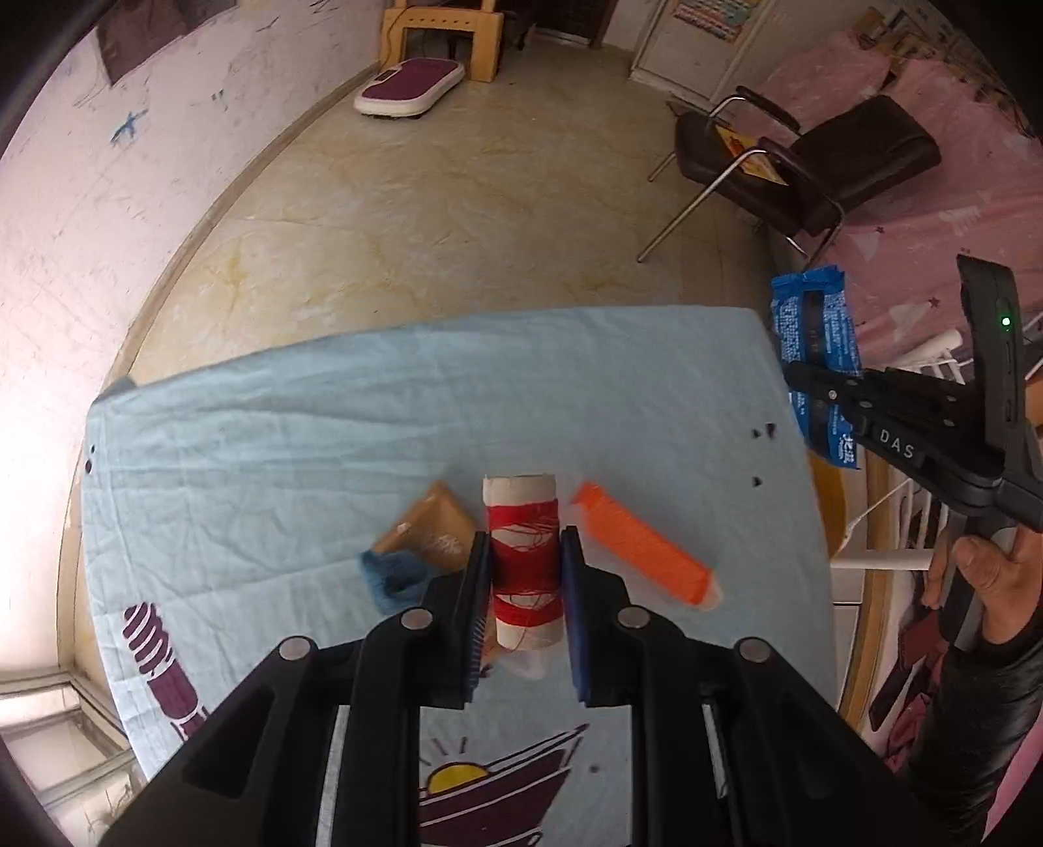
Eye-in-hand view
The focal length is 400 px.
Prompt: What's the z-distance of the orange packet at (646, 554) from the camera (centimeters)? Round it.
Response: approximately 20 centimeters

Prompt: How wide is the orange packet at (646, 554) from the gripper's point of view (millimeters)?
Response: approximately 24 millimeters

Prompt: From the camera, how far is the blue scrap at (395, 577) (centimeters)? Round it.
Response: approximately 16 centimeters

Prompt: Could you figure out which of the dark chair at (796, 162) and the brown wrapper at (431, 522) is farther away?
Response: the dark chair

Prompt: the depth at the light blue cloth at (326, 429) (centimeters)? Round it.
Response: approximately 20 centimeters

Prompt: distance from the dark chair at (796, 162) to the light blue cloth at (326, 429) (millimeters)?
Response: approximately 1231 millimeters

